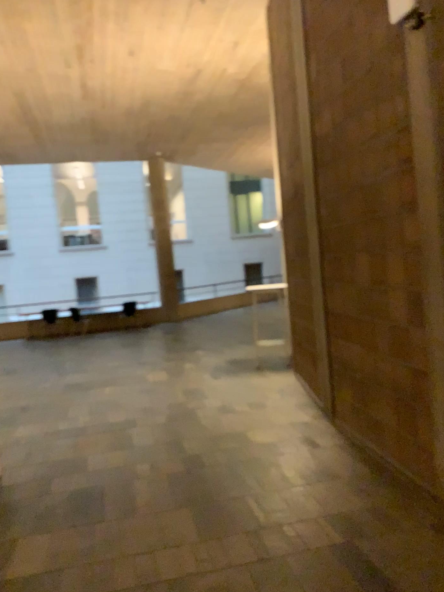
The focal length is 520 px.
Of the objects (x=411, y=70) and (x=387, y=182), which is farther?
(x=387, y=182)

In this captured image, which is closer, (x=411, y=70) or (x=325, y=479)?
(x=411, y=70)

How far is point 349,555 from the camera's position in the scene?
2.69 metres

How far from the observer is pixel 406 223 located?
3.13 meters

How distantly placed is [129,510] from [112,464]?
2.75 ft

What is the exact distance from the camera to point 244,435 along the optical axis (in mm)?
4580

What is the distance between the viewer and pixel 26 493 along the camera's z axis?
3.74 m

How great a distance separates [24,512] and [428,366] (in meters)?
2.78

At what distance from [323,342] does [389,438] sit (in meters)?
1.39

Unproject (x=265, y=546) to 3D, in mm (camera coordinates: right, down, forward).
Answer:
(240, 1375, 2841)

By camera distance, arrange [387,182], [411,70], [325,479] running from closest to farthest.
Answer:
[411,70], [387,182], [325,479]

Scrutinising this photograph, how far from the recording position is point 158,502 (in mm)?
3437

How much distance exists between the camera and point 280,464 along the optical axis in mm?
3899

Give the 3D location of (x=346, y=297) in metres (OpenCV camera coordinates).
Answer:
(1.02, 0.01, 4.20)

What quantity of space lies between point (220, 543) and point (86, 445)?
211cm

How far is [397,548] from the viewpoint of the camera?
270 cm

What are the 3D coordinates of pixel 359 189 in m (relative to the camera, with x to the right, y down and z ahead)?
(1.00, -0.78, 3.77)

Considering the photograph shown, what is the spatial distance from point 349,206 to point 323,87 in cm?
110

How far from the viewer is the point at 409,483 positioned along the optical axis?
339cm

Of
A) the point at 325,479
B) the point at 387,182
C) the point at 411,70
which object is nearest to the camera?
the point at 411,70

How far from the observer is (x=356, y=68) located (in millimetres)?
3606

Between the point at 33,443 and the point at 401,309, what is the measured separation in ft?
11.4

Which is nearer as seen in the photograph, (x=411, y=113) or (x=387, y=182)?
(x=411, y=113)
